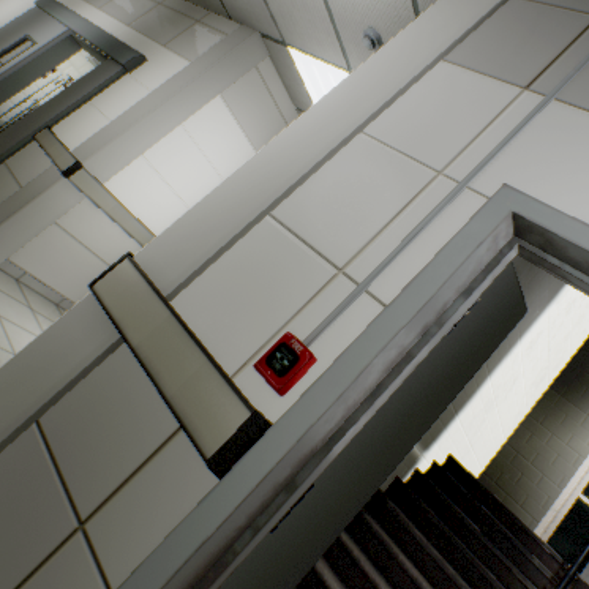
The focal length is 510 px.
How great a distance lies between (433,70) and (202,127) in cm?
378

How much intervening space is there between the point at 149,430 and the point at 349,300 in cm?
70

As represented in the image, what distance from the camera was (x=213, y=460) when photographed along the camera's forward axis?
1460 mm

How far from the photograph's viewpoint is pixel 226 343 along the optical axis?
1698 mm

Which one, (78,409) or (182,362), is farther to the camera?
(78,409)

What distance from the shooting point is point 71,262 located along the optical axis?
5.43 metres

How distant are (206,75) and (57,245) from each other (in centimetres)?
218

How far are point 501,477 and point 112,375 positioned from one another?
6.33 meters

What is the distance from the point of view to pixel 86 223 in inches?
207

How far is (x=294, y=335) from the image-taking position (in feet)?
5.14

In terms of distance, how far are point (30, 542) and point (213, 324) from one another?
743mm

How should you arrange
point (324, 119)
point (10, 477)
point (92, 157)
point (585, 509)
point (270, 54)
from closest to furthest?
point (10, 477)
point (324, 119)
point (92, 157)
point (270, 54)
point (585, 509)

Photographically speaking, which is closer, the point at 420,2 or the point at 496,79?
the point at 496,79

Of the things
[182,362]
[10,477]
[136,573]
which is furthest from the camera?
[10,477]

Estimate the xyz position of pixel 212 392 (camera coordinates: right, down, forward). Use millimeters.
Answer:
(-221, 269, 1565)

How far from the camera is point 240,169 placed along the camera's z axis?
2064 mm

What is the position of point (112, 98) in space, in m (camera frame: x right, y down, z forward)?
(-1.84, -2.06, 5.36)

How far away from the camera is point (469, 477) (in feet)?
17.2

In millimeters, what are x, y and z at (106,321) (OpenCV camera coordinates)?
(-634, 75, 1916)

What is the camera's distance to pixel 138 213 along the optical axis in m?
5.52

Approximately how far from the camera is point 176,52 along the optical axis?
5.41 m

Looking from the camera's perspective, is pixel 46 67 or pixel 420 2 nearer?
pixel 420 2

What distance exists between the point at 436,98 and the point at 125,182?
4.02 metres
